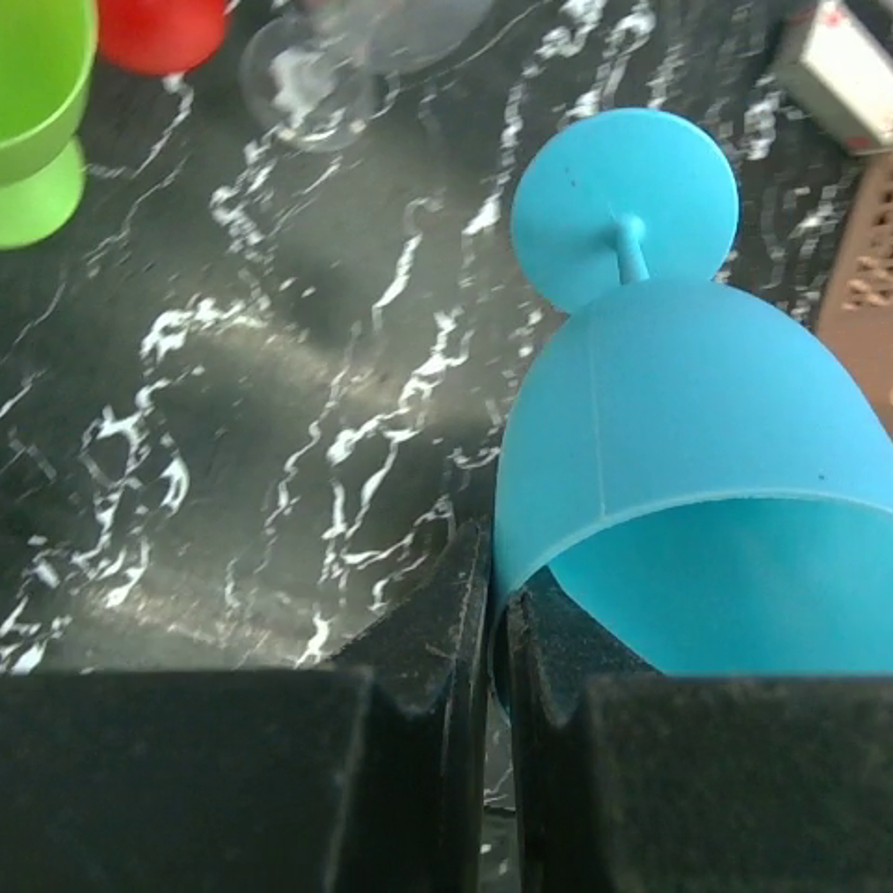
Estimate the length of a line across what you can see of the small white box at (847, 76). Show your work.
Physical size ≈ 6.9 cm
Endpoints: (809, 112), (880, 47)
Size in the image = sqrt((880 - 809)^2 + (112 - 47)^2) = 96 px
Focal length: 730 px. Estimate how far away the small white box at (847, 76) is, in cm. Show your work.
Distance from the camera = focal length * physical size / size in the image = 730 * 6.9 / 96 = 52.5 cm
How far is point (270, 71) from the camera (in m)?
0.372
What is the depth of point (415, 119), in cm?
41.3
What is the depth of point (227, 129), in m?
0.365
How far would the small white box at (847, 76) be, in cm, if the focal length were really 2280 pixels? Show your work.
Distance from the camera = focal length * physical size / size in the image = 2280 * 6.9 / 96 = 163.9 cm
